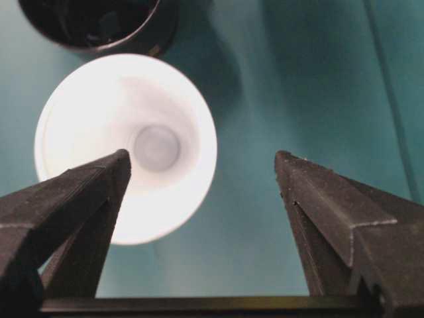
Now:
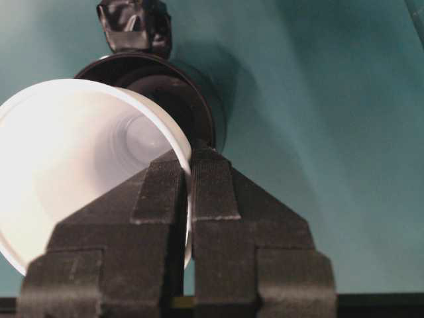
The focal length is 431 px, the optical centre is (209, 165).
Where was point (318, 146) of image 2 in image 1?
[265, 60]
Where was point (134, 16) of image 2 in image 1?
out of view
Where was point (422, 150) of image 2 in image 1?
[356, 80]
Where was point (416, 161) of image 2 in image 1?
[349, 89]
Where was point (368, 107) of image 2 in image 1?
[315, 32]
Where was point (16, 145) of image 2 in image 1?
out of view
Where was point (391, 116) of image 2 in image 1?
[333, 44]
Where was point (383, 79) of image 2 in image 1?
[331, 9]
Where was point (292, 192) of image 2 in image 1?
[235, 100]
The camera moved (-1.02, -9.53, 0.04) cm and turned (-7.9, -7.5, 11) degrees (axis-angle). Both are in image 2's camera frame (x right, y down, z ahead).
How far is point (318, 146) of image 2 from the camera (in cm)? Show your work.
In image 1: (265, 60)
Lens distortion: small
Without the rotation = (265, 60) rotated by (7.9, 7.5, -11) degrees = (299, -24)
Disparity in y = -24 − 146 = -170 px
Pixels from centre = -24 − 165 = -189 px
Depth = (focal length × move down − pixels from centre × move ahead) / disparity = (431 × (-9.53) − (-189) × 0.04) / (-170) = (-4107.43 − (-7.56)) / (-170) = -4099.87 / (-170) = 24.1 cm
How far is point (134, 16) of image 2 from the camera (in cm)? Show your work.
In image 1: out of view, so can't triangulate
Depth by eye ≈ 17.6 cm
